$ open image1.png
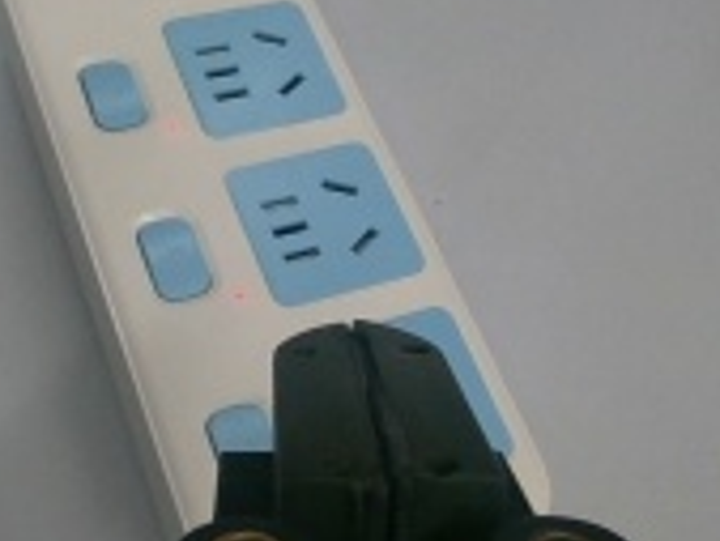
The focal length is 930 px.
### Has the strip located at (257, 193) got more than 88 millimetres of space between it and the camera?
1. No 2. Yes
2. Yes

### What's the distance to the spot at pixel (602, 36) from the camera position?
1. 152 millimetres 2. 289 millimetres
2. 289 millimetres

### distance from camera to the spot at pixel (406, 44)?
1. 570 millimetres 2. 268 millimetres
2. 268 millimetres

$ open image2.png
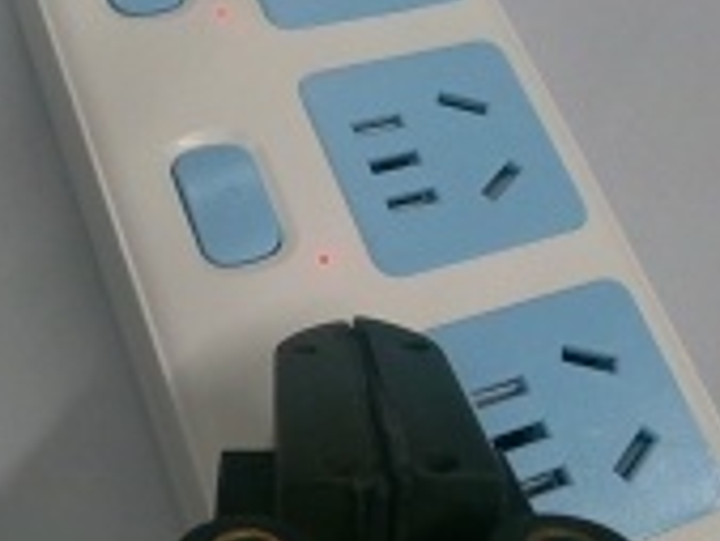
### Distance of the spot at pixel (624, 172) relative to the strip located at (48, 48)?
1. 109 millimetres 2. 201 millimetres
1. 109 millimetres

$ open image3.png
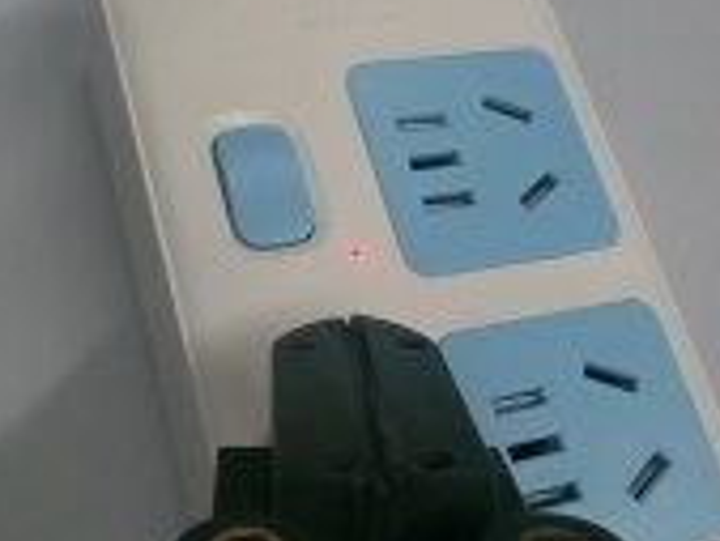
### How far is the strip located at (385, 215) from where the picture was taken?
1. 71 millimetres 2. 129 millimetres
2. 129 millimetres

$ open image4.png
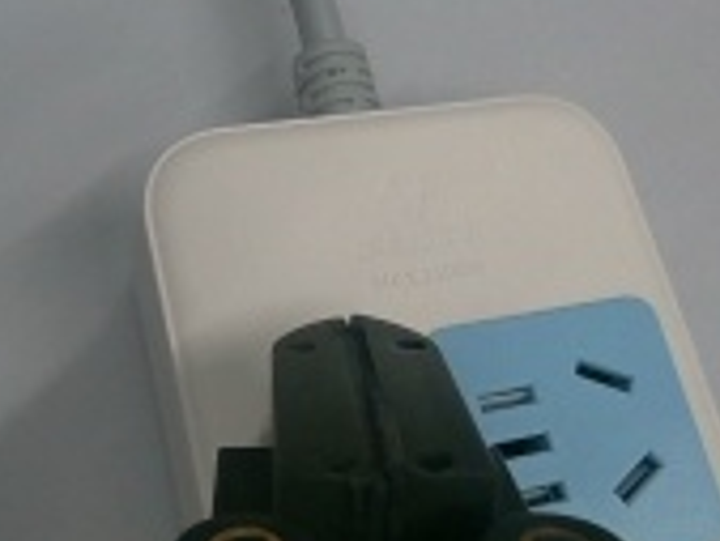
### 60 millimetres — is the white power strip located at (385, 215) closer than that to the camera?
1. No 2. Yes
1. No

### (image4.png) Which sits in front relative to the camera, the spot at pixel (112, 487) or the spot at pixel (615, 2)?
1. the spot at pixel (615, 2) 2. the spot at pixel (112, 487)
2. the spot at pixel (112, 487)

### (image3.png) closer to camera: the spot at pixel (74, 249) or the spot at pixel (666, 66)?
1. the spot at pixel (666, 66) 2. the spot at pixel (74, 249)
2. the spot at pixel (74, 249)

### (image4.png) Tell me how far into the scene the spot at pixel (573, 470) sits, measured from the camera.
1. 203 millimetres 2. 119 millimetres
2. 119 millimetres

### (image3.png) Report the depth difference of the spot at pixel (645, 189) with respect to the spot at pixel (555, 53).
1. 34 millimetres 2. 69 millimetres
1. 34 millimetres

